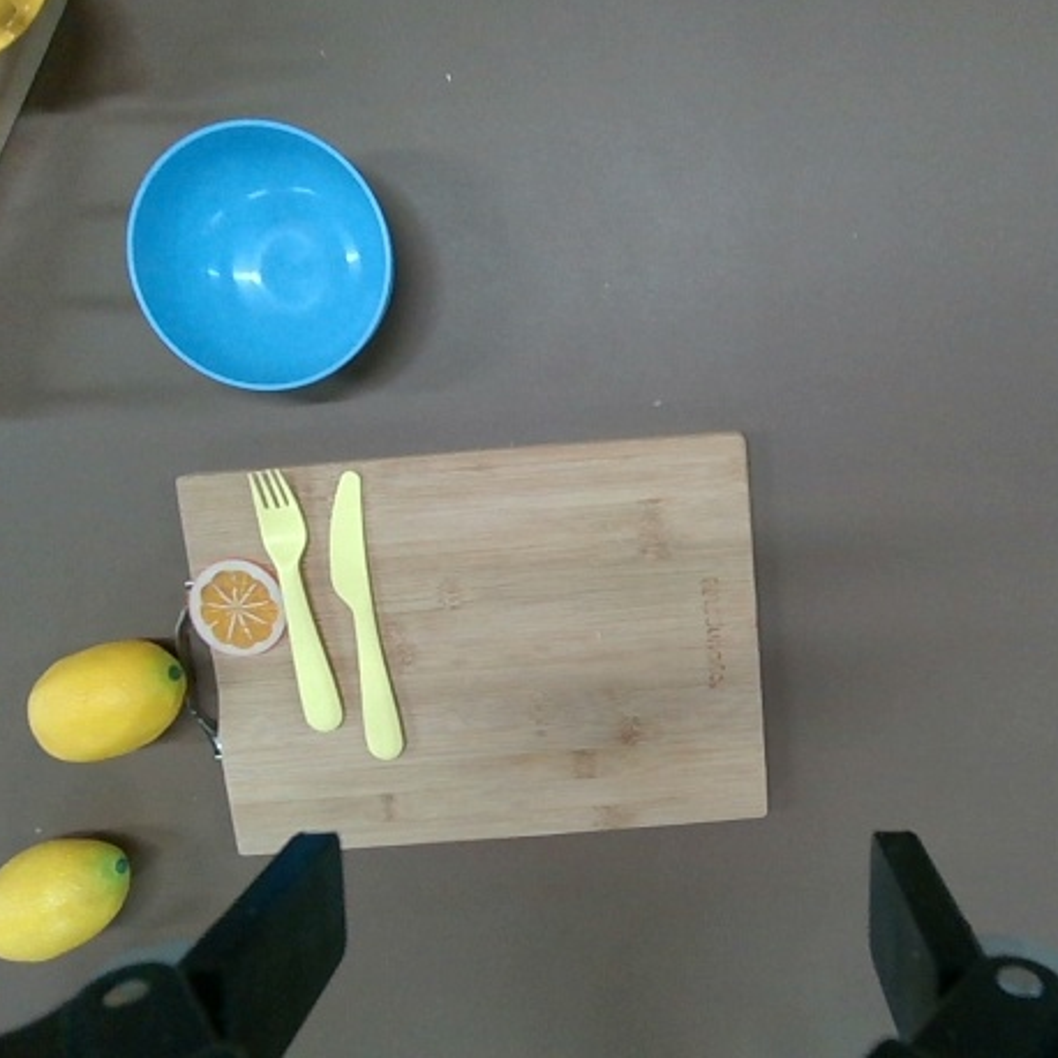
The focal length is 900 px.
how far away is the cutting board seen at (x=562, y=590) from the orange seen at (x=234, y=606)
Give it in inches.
It's about 7.6 in.

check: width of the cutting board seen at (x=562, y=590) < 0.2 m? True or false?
False.

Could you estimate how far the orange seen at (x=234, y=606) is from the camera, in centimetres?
Roughly 52.3 cm from the viewpoint.

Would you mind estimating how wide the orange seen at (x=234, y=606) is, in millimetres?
My estimate is 53 mm.

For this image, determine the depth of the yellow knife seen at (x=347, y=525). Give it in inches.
About 20.4 in.

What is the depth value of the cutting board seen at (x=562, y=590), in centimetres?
52.6 cm from the camera.

